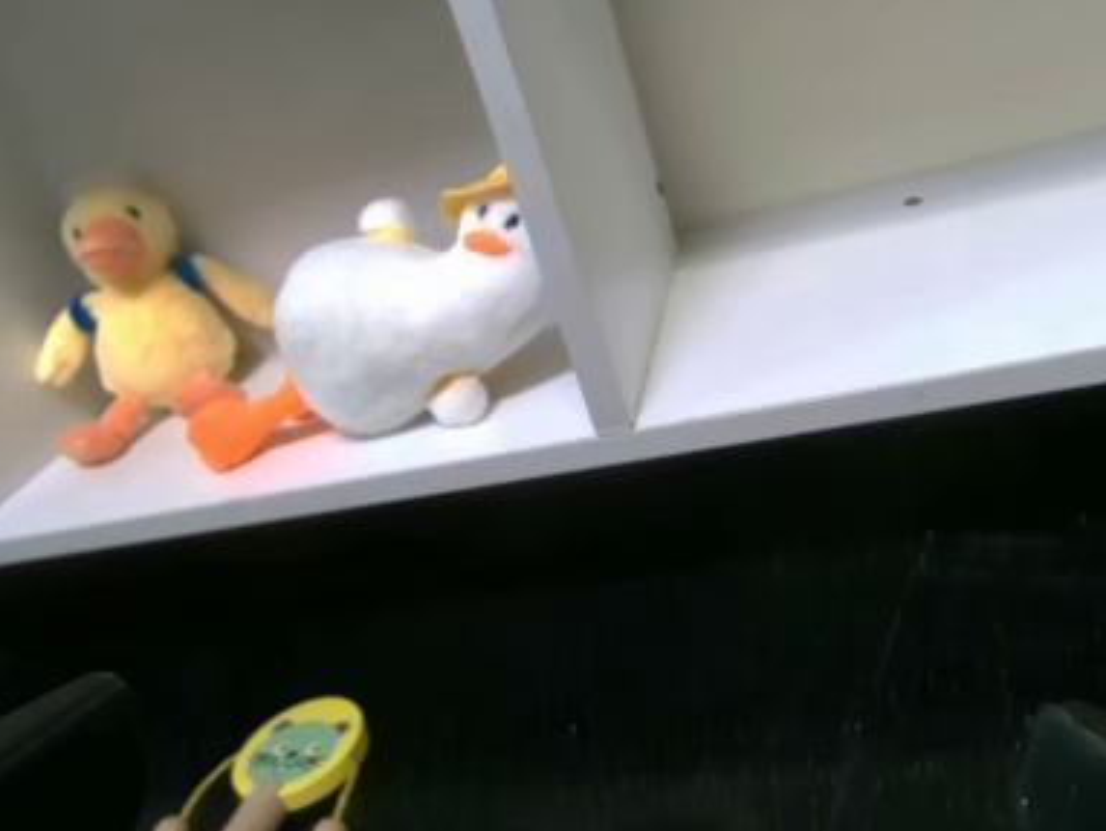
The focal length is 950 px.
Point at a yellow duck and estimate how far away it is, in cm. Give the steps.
Position in the image: (152, 319)
Edge pixels: (59, 318), (232, 350)
Span in the image = √((232 − 59)² + (350 − 318)²) = 176 px
Physical span ≈ 8.6 cm
Distance from the camera = focal length × physical span / span in the image = 950 × 8.6 / 176 = 46.4 cm
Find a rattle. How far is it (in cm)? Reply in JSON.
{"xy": [299, 760], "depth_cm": 34.0}
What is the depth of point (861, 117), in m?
0.450
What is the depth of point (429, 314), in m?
0.340
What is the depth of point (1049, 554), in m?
0.340
